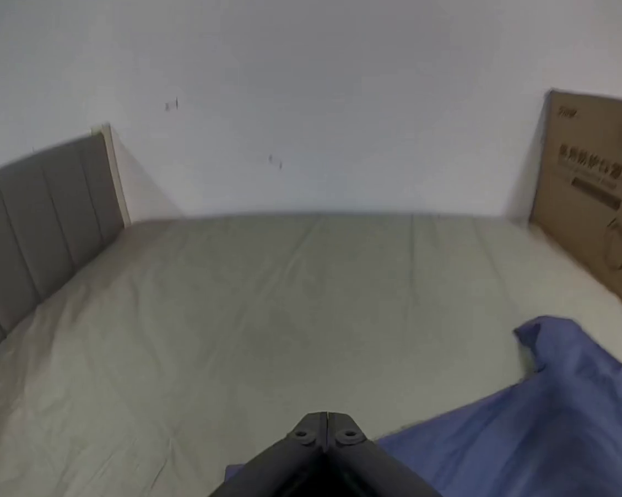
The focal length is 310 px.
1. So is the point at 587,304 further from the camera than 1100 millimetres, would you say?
No.
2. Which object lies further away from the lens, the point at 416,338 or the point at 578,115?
The point at 578,115.
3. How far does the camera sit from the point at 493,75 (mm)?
797 millimetres.
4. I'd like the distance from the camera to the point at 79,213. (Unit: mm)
775 millimetres.
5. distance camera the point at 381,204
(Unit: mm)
1020 millimetres.
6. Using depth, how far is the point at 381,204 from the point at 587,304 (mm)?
690 millimetres.
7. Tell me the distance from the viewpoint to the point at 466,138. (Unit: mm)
902 millimetres.
